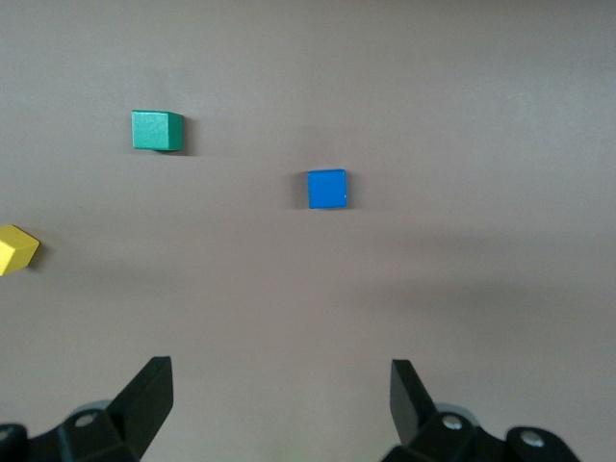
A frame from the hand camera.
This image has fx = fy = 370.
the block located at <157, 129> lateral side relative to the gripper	Left
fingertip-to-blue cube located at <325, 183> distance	352 mm
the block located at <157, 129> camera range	481 mm
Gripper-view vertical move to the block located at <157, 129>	Up
